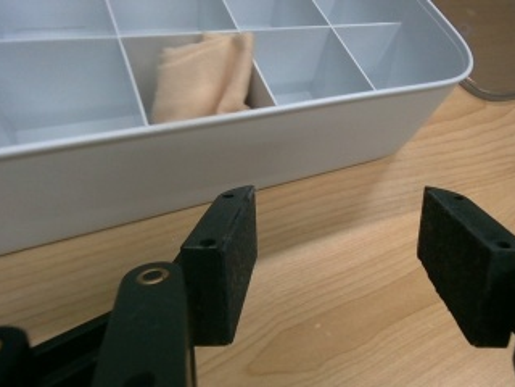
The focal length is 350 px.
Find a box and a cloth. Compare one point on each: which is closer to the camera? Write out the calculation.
Box: at (206, 162), depth ~ 15.5 cm
Cloth: at (201, 74), depth ~ 17.9 cm
Compare the depths: 15.5 < 17.9
Closer: box
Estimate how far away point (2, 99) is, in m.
0.17
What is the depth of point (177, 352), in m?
0.05
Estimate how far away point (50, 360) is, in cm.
5.9
